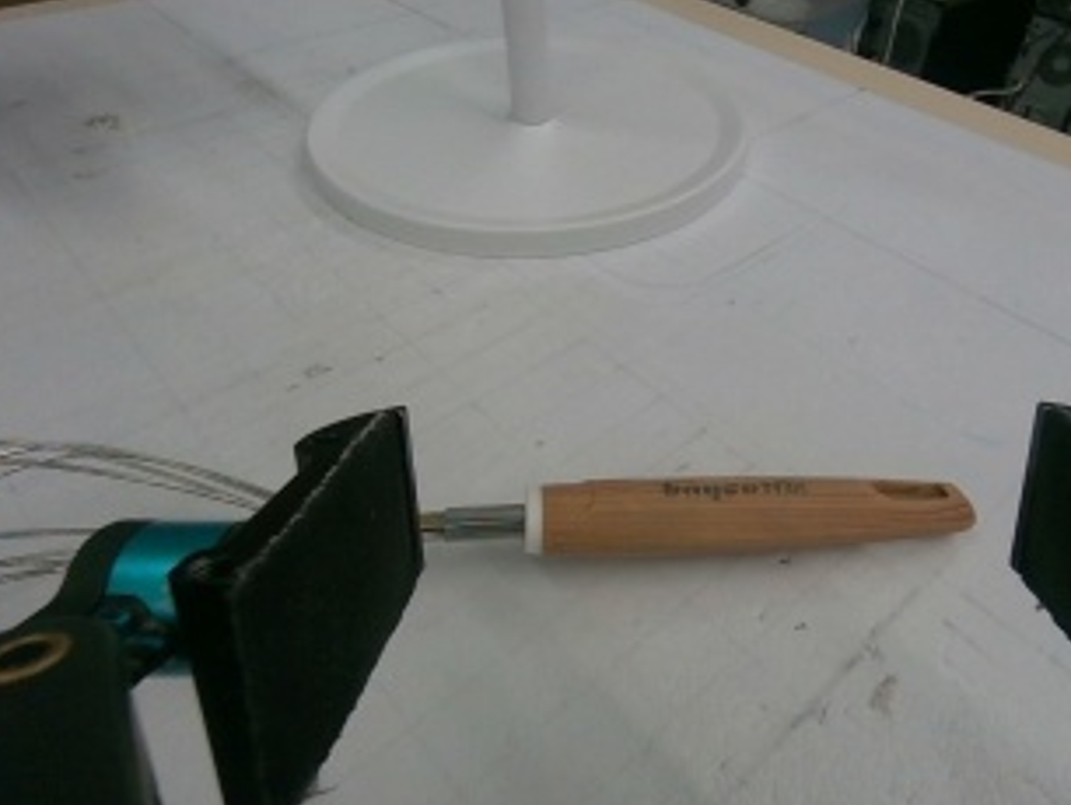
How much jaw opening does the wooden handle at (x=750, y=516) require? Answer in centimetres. 1.9
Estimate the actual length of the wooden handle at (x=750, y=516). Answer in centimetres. 11.7
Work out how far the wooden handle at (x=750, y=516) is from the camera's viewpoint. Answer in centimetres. 19.3
